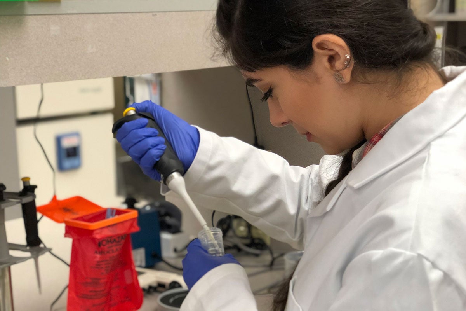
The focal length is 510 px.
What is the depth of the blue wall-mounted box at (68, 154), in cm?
232.2
